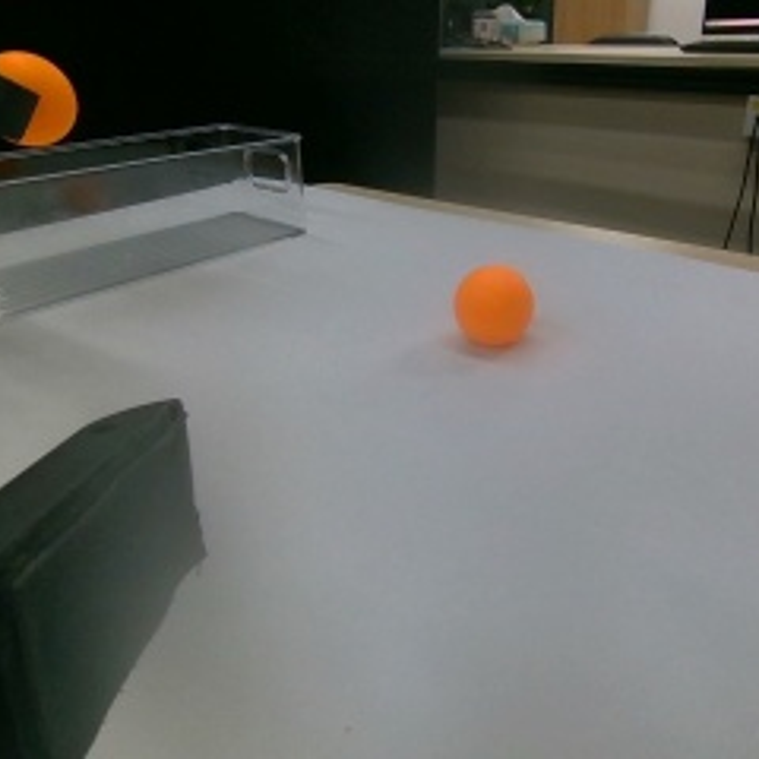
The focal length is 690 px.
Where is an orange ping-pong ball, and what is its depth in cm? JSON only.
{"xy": [494, 295], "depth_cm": 32.6}
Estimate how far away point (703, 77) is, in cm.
141.7
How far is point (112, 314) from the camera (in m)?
0.390
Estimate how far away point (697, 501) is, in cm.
23.4
